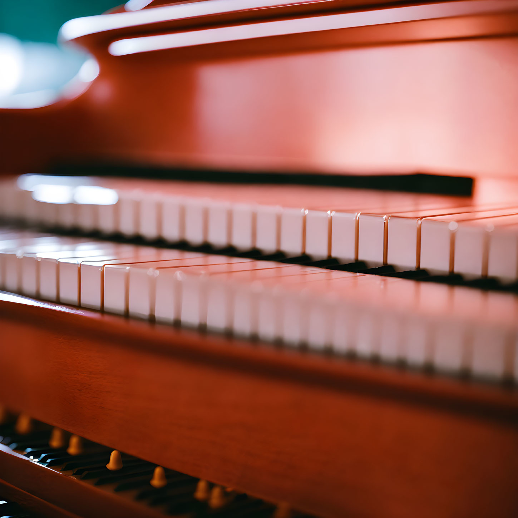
the white piano key at pixel [156, 281] distance from the spot at [206, 304] ... 1.6in
the white piano key at pixel [156, 281] depth (from camera) ... 21.9in
the spot at [277, 11] depth ... 27.8in
the spot at [317, 440] depth ... 19.7in
deeper object, the spot at [206, 304] vs the spot at [235, 221] ... the spot at [235, 221]
